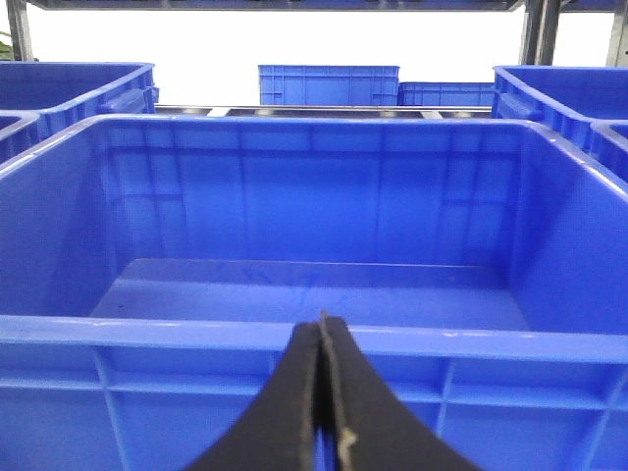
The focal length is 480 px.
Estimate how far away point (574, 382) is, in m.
0.192
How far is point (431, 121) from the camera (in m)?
0.463
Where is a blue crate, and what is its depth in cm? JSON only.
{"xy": [340, 85], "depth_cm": 149.5}
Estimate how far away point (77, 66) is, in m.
0.773
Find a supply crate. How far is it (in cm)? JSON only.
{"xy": [522, 97], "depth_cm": 62.5}
